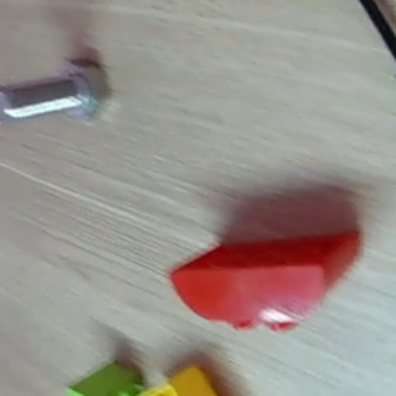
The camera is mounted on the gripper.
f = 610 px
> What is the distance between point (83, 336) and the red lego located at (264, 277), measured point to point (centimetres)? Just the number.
15.4
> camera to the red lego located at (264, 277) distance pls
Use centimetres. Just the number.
19.0
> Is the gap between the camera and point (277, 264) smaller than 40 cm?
Yes
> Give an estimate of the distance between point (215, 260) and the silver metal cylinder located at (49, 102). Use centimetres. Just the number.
9.2
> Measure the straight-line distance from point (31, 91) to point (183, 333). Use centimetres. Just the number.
12.3
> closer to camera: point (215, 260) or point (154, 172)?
point (215, 260)
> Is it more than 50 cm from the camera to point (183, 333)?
No
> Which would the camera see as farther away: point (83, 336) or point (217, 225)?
point (83, 336)
